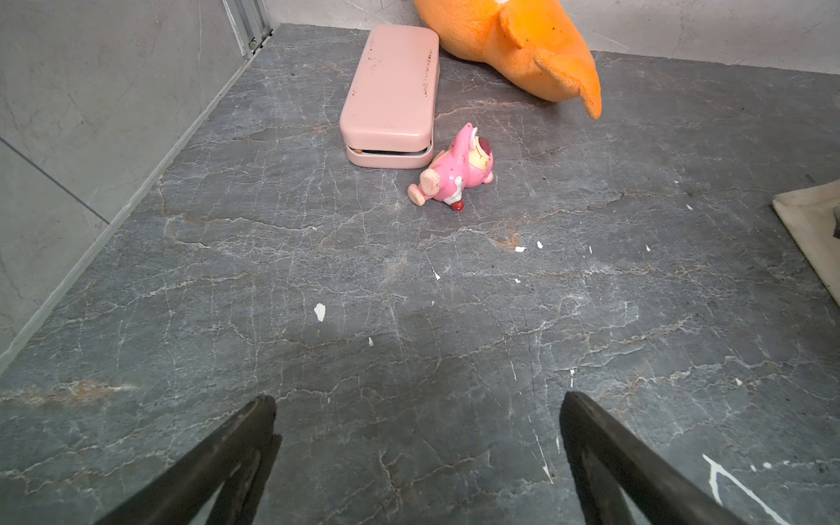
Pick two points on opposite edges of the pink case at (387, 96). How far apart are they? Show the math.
True size: about 6.8 cm
Edge pixels: (348, 93), (435, 100)
Size in the image = sqrt((435 - 348)^2 + (100 - 93)^2) = 87 px
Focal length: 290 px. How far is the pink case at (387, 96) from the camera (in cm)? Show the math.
Distance from the camera = focal length * true size / size in the image = 290 * 6.8 / 87 = 22.7 cm
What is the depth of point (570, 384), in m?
0.15
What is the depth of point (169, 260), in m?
0.18
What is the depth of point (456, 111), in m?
0.27
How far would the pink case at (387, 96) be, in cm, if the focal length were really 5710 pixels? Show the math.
Distance from the camera = focal length * true size / size in the image = 5710 * 6.8 / 87 = 446.3 cm
